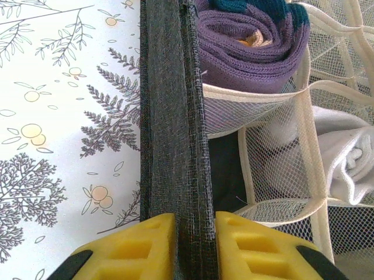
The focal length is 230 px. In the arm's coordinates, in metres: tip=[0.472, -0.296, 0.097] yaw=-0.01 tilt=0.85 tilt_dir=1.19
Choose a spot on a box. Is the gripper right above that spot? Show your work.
Box: pixel (170, 116)
Spot straight below the gripper: (193, 223)
Error right in the picture ≈ -0.009 m
Error up in the picture ≈ 0.048 m
Picture right, in the arm's axes = (cos(yaw), sin(yaw)) = (cos(-0.01), sin(-0.01)) = (1.000, -0.010)
Picture up, in the arm's axes = (-sin(yaw), cos(yaw)) = (0.010, 1.000)
Move = error right · picture right + error up · picture up = -0.009 · (1.000, -0.010) + 0.048 · (0.010, 1.000) = (-0.009, 0.048) m
New position = tip + move = (0.472, -0.296) + (-0.009, 0.048) = (0.463, -0.248) m
Length of the move = √((-0.009)² + 0.048²) = 0.049 m
Lined up (within 0.02 m)? 0.049 ≥ 0.02, so no
